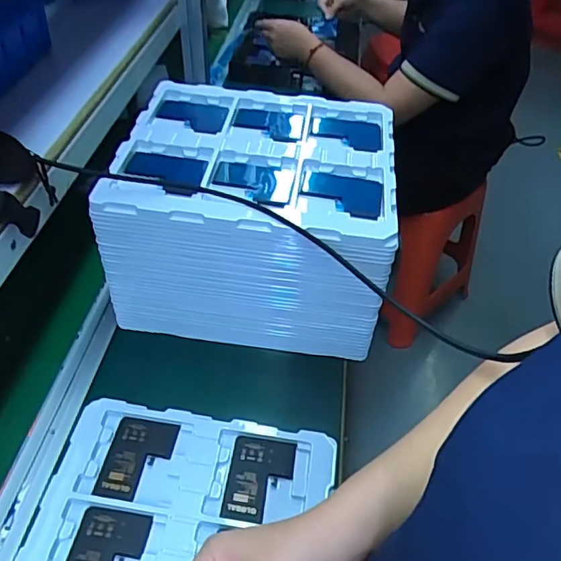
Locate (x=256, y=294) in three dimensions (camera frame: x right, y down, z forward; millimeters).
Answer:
(-28, 17, 616)

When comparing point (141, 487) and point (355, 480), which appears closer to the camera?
point (355, 480)

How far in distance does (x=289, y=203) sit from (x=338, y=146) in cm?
13.1

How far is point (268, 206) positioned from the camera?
0.572 meters

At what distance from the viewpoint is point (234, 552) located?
333 mm

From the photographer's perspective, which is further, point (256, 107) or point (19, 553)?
point (256, 107)

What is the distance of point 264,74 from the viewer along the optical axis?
1227 millimetres

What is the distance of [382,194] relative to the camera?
1.970 ft

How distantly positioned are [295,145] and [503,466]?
0.509 m

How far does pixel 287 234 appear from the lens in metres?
0.543

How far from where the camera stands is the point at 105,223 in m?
0.568

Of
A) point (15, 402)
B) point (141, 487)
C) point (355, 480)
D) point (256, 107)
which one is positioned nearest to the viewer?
point (355, 480)

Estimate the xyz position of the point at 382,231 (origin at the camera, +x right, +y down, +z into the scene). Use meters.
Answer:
(0.103, -0.050, 0.544)

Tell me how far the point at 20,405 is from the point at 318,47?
882mm

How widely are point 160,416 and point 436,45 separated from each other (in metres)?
0.865

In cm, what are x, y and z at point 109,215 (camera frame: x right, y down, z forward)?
(-17.9, -6.8, 56.2)

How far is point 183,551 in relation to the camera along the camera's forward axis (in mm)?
498

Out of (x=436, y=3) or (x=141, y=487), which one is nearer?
(x=141, y=487)

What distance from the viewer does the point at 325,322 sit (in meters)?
0.633

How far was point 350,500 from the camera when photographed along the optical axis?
13.47 inches

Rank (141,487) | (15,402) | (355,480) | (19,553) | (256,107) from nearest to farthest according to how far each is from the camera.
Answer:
(355,480)
(19,553)
(141,487)
(15,402)
(256,107)

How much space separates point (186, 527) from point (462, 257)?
1.375m

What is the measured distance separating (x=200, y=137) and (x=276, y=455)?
1.255ft
